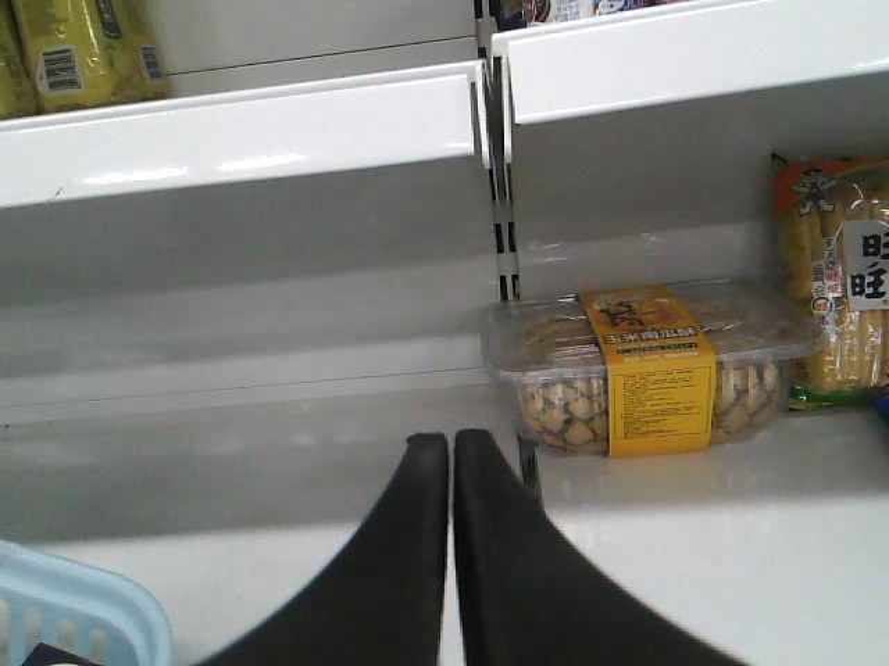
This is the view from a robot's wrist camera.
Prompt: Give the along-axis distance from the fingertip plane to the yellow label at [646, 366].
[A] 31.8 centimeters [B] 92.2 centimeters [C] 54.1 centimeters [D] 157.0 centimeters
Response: A

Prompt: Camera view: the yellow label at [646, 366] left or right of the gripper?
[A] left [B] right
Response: B

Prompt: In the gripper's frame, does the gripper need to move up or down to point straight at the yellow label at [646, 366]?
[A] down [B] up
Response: A

